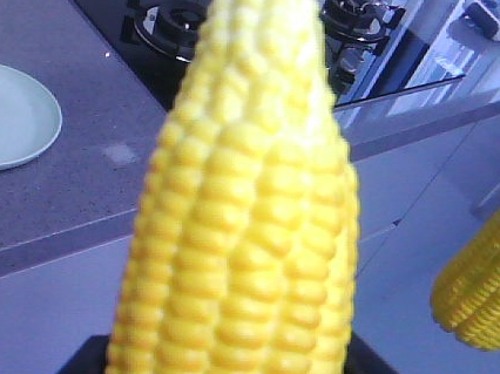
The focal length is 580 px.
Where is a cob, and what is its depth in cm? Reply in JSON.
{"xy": [231, 331], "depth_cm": 8.7}
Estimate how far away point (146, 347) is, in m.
0.091
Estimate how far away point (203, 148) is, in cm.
8.9
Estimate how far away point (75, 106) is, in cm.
78.7
